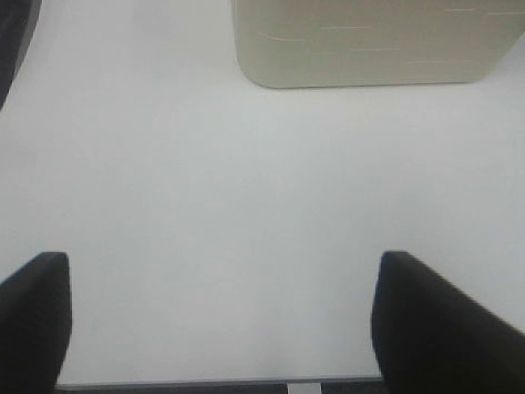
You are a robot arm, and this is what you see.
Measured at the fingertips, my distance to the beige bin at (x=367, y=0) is 286 millimetres.
